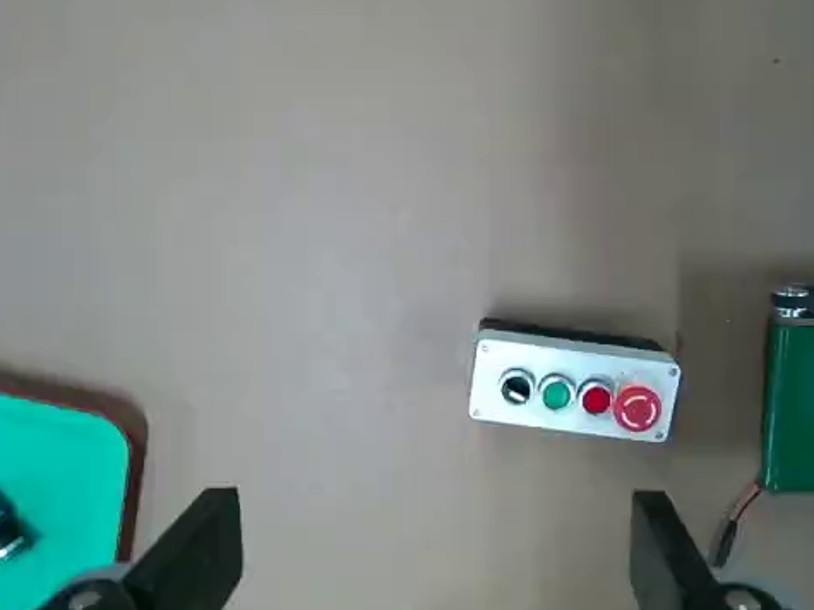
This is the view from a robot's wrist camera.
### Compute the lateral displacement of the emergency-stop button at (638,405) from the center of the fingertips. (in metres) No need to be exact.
0.13 m to the right

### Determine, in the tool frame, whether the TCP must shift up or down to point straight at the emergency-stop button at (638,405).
down

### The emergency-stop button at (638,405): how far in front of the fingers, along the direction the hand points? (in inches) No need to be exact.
15 in

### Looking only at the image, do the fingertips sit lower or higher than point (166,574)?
higher

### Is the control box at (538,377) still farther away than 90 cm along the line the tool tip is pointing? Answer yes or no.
no

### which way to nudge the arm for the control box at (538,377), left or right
right

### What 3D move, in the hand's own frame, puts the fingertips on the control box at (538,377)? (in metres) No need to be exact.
0.05 m to the right, 0.08 m down, 0.39 m forward

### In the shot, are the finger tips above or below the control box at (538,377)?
below

